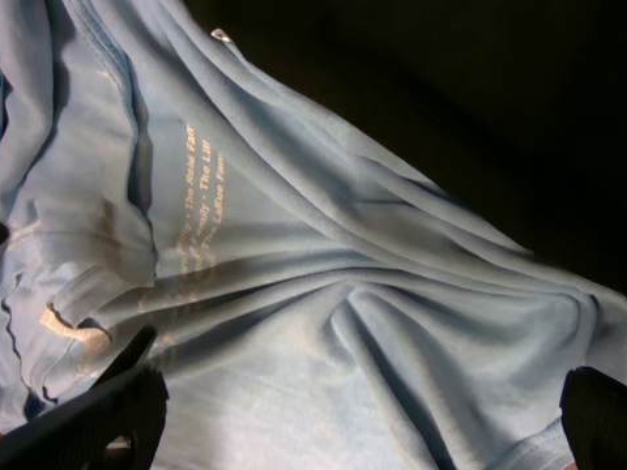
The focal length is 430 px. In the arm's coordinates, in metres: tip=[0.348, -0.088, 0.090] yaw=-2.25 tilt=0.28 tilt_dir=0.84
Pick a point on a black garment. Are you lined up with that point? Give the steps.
Black garment: at (585, 111)
Spot straight below the gripper: (427, 229)
Offset right in the picture ≈ 0.051 m
Offset up in the picture ≈ 0.051 m
Picture right, in the arm's axes = (cos(yaw), sin(yaw)) = (cos(-2.25), sin(-2.25)) = (-0.628, -0.778)
Picture up, in the arm's axes = (-sin(yaw), cos(yaw)) = (0.778, -0.628)
Move = offset right · picture right + offset up · picture up = 0.051 · (-0.628, -0.778) + 0.051 · (0.778, -0.628) = (0.008, -0.072) m
Target = tip + move = (0.348, -0.088) + (0.008, -0.072) = (0.356, -0.160) m
Length of the move = √(0.008² + (-0.072)²) = 0.072 m
Lined up (within 0.02 m)? 0.072 ≥ 0.02, so no
